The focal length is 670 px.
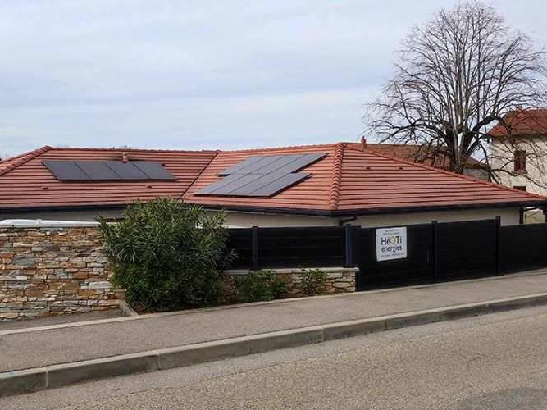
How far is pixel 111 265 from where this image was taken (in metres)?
12.4

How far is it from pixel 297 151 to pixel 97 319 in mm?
11834

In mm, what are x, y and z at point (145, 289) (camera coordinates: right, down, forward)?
(-2146, 1424, 11169)

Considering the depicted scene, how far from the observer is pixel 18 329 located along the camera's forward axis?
10058 mm

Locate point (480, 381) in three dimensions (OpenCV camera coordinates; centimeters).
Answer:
(222, 189, 712)

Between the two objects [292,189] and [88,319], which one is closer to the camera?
[88,319]

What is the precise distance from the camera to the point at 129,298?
11653mm

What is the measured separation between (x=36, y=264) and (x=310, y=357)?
633 centimetres

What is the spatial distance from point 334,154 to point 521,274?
6.19m

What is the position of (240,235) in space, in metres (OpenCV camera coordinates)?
(-0.63, 0.59, 12.70)

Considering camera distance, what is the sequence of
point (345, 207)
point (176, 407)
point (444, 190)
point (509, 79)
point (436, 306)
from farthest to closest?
point (509, 79), point (444, 190), point (345, 207), point (436, 306), point (176, 407)

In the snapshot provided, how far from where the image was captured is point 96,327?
9.58m

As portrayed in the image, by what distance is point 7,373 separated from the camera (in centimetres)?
718

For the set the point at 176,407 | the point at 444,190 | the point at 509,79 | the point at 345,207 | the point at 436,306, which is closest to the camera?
the point at 176,407

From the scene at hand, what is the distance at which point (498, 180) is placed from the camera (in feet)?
123

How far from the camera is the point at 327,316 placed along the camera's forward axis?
406 inches

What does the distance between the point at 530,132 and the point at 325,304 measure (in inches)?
1153

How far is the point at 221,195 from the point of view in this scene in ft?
61.4

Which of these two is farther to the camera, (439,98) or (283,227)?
(439,98)

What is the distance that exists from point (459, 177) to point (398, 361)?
41.0ft

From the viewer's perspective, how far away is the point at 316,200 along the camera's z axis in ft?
50.2

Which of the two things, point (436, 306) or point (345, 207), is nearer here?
point (436, 306)

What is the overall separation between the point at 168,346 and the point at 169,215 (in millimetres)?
3809
